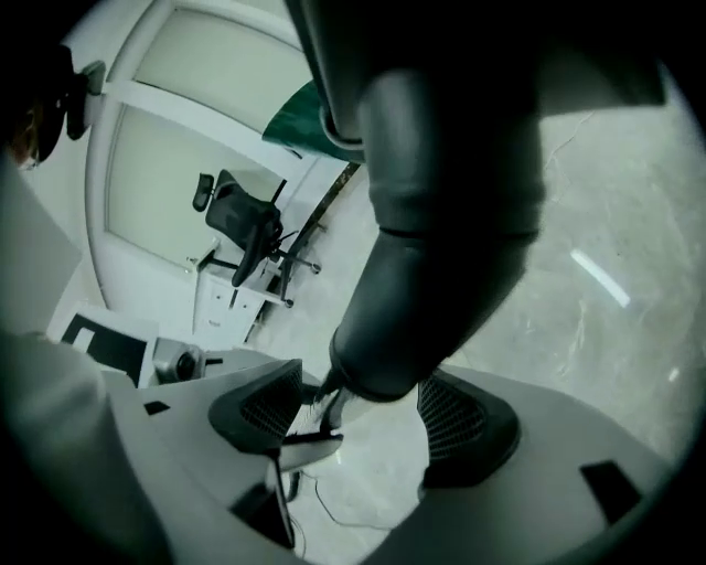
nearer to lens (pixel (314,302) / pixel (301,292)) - pixel (314,302)
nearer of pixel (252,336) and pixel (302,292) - pixel (302,292)
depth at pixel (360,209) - 0.931 m
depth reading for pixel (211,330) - 1.437 m
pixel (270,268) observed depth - 1.673 m
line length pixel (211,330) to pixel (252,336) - 0.517 m
